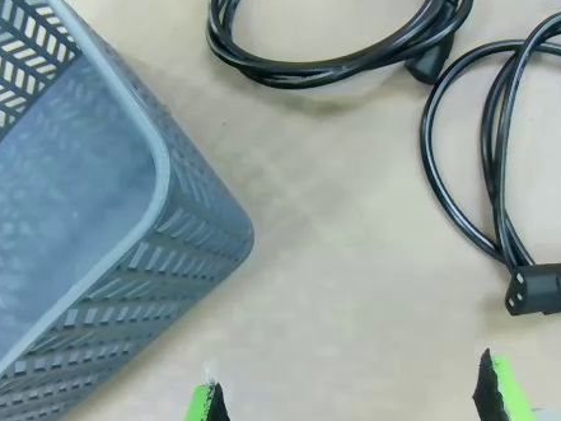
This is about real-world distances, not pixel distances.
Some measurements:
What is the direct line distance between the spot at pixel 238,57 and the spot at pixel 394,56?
89 mm
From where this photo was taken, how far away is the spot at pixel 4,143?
309 mm
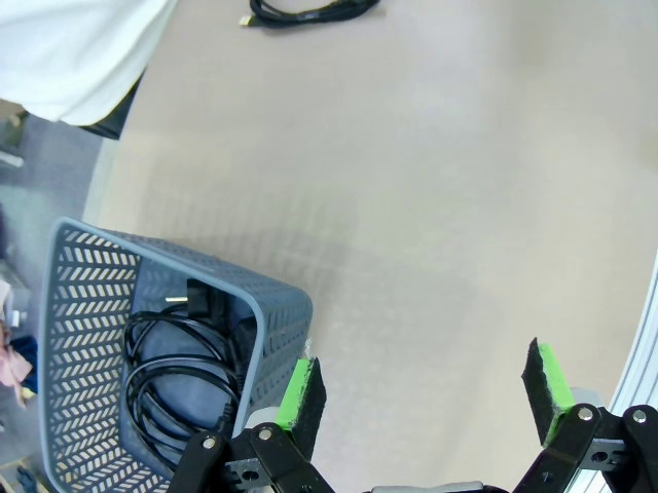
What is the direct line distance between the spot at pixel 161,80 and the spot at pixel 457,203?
359 mm
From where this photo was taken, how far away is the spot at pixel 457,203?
303 mm
